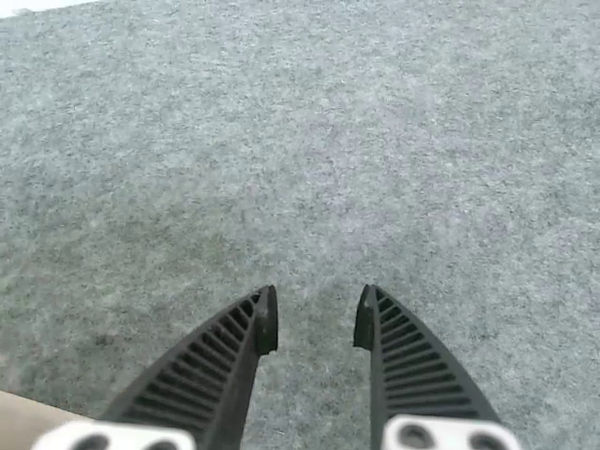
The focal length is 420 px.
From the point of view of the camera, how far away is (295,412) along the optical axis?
183mm

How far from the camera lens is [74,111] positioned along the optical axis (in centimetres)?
26.7

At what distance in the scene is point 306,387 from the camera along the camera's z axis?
0.617 feet

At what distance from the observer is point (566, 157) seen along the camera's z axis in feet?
0.817

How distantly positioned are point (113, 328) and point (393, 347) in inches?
5.76

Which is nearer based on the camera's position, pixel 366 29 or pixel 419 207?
pixel 419 207

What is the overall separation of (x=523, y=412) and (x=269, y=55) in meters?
0.252

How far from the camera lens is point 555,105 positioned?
0.269 meters

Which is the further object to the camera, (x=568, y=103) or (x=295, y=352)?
(x=568, y=103)

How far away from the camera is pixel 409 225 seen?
22.8cm

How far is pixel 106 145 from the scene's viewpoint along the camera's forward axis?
0.829 feet

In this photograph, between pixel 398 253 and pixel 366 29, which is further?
pixel 366 29

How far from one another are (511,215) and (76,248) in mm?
229

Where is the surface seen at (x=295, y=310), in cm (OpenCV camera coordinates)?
(0.0, 4.3, 20.5)

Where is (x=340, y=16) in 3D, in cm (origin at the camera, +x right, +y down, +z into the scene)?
(3.2, -15.0, 31.2)

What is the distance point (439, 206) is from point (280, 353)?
0.381 feet

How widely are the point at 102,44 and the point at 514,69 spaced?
280mm

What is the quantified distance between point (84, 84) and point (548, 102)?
0.975 ft

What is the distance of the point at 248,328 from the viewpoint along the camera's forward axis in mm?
113

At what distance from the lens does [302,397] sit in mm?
186

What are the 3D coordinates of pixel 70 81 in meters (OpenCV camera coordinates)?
(-0.147, -0.092, 0.280)
